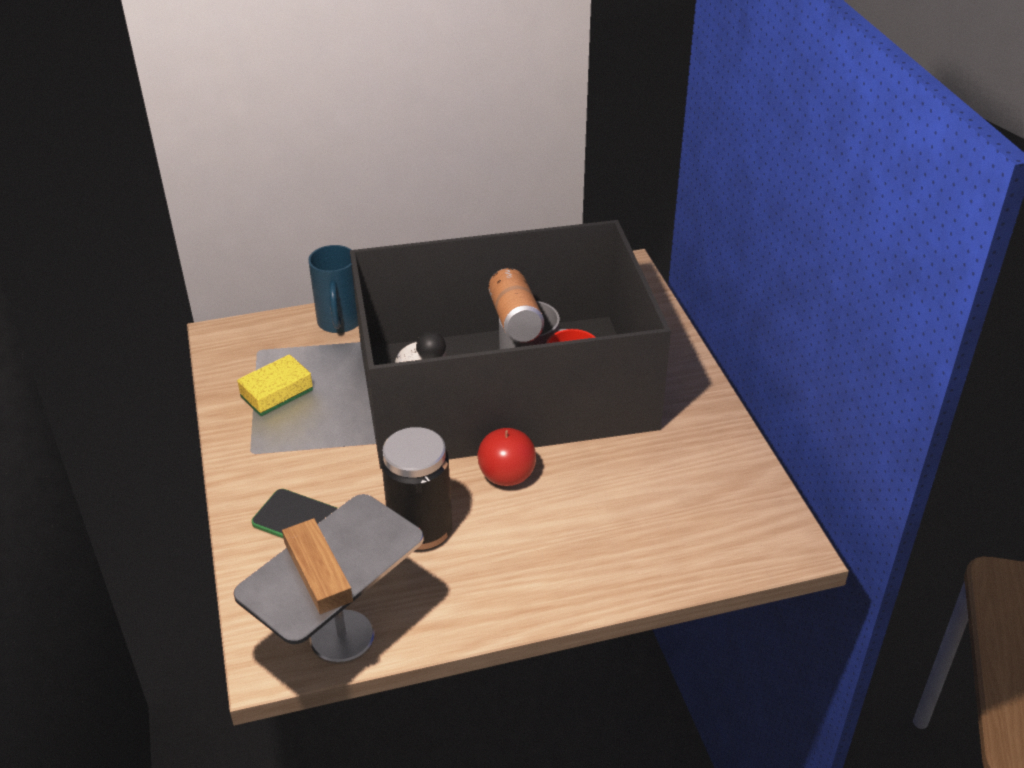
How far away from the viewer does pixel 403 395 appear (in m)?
1.49

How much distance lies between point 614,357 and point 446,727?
109.4 centimetres

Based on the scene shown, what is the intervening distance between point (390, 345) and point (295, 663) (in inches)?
22.15

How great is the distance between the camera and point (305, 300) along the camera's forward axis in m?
2.26

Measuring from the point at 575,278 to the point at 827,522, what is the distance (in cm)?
49.4

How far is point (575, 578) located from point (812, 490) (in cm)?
39.0

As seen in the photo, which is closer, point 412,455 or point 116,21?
point 412,455

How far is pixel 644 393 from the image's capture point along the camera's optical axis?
1.57 metres

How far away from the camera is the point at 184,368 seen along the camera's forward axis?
314.8 cm

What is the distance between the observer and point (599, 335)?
177.1 centimetres

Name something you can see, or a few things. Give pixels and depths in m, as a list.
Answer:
- ball (430, 345): 1.587 m
- can (516, 306): 1.541 m

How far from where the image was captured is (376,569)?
4.159 feet

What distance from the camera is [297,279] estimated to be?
2.22 m

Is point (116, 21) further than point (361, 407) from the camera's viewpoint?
Yes

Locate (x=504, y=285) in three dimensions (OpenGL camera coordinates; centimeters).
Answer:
(-1.0, 13.2, -160.4)

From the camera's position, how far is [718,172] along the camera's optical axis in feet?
5.69

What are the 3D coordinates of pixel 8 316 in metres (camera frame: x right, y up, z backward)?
(-0.715, 0.096, -1.704)

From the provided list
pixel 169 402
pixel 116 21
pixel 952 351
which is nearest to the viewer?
pixel 952 351
